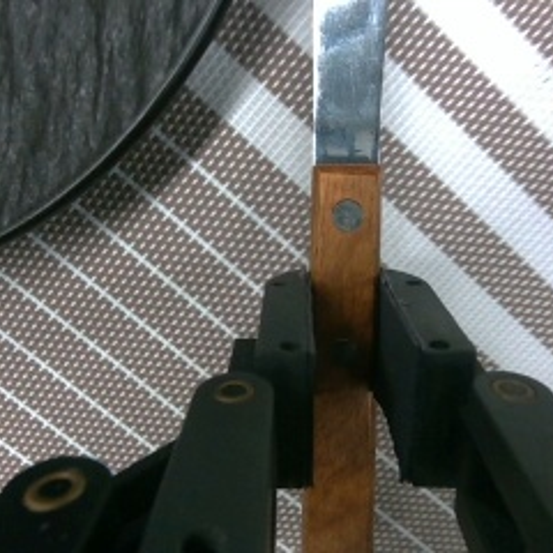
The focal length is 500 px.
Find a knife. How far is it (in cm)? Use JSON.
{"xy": [337, 342], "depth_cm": 9.4}
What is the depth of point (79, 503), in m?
0.053
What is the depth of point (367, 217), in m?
0.091
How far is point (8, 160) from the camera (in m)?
0.102
